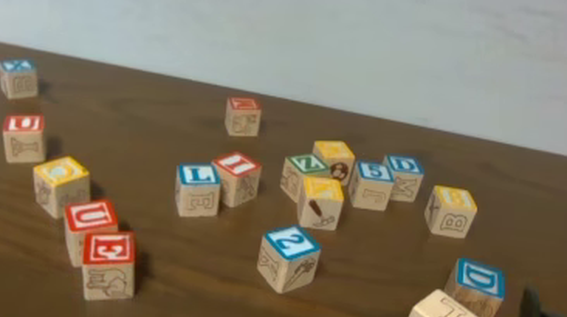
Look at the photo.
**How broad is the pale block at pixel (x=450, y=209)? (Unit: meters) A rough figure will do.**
0.04 m

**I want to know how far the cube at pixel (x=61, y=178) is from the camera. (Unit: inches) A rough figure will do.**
14 in

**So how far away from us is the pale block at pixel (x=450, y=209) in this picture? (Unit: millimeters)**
413 mm

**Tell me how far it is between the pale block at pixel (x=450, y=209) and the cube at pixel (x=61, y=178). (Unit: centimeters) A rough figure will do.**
30 cm

